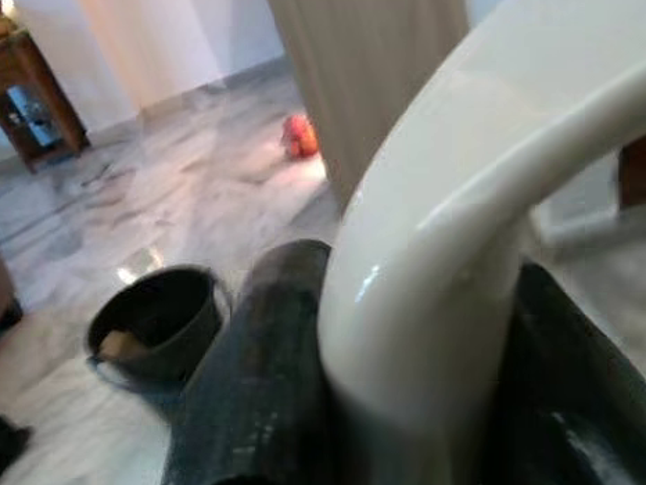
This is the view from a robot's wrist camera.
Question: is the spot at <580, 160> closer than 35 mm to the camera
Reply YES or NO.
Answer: NO

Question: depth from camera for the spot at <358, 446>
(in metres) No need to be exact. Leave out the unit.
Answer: 0.06

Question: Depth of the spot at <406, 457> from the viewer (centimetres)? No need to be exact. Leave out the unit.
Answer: 6

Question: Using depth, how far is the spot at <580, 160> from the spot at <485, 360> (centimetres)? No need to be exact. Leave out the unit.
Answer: 3

